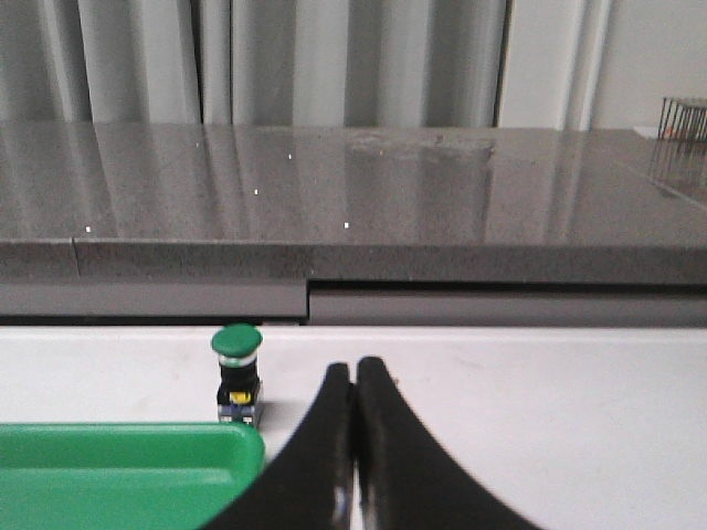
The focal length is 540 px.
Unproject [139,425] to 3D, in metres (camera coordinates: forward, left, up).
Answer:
(0.401, 0.154, -0.127)

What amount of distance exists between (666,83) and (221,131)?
87.7 cm

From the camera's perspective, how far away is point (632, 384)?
1.623ft

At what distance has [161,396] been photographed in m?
0.47

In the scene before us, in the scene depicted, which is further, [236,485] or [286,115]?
[286,115]

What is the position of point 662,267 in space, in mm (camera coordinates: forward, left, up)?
(544, -309, -15)

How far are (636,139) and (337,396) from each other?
108.6 centimetres

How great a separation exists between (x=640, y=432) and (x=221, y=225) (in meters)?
0.43

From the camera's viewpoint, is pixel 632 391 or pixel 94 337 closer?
pixel 632 391

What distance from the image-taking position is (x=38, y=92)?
3.643ft

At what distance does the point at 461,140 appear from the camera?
39.07 inches

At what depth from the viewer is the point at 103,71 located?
1067 mm

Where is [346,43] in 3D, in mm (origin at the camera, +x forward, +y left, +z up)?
(1044, 7, 399)

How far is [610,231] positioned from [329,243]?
295mm

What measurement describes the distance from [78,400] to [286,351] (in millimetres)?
185

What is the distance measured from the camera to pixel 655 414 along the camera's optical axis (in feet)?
1.50

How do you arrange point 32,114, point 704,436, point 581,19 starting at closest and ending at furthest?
1. point 704,436
2. point 581,19
3. point 32,114

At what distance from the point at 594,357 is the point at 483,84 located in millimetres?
691

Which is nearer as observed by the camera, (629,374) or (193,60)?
(629,374)

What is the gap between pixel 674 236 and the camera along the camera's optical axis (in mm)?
562

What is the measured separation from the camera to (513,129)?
1086 millimetres

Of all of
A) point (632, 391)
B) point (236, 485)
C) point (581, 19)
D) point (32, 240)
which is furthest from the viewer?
point (581, 19)

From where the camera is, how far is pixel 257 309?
58.3cm
